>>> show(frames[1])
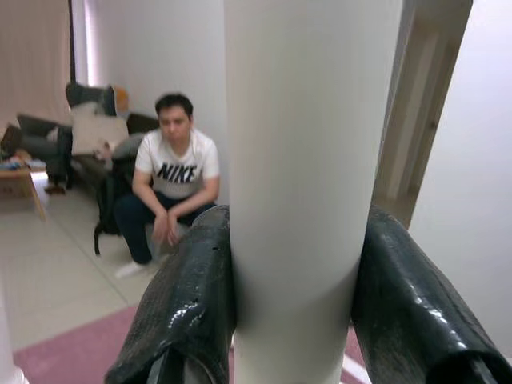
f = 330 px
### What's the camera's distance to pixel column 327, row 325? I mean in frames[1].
Roughly 0.073 m.

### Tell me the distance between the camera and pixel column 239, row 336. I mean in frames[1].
Roughly 0.084 m.

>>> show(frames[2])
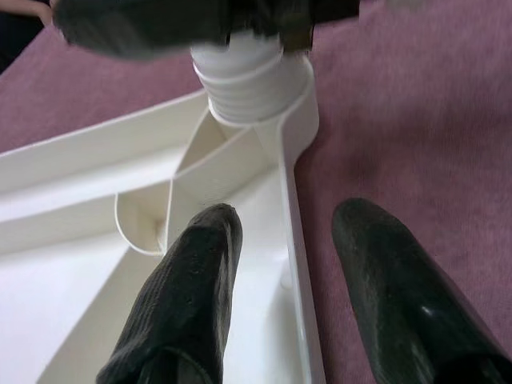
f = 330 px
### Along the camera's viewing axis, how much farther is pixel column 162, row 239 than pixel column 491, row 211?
Roughly 0.042 m.

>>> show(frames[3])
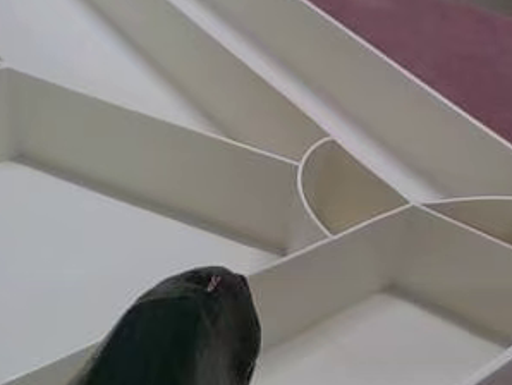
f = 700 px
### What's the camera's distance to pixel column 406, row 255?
Roughly 0.216 m.

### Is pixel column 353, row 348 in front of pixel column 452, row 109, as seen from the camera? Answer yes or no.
Yes.

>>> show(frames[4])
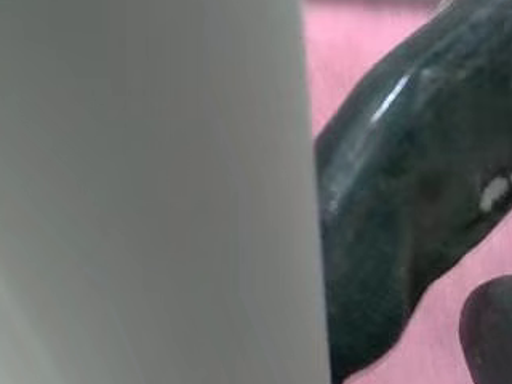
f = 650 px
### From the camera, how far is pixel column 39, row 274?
Roughly 0.057 m.

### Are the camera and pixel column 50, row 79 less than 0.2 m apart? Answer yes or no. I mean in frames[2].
No.

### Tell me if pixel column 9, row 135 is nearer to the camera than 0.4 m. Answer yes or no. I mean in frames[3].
Yes.

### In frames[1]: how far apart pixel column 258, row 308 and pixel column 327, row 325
Roughly 0.016 m.

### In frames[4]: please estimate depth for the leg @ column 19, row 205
Roughly 0.055 m.

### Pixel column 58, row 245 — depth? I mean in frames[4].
Roughly 0.057 m.

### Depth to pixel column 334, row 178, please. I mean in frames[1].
Roughly 0.061 m.

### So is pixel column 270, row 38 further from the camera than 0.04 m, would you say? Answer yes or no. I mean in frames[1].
Yes.

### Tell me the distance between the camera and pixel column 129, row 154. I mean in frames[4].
Roughly 0.056 m.

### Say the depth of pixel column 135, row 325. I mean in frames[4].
Roughly 0.062 m.

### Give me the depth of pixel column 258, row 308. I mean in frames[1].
Roughly 0.073 m.

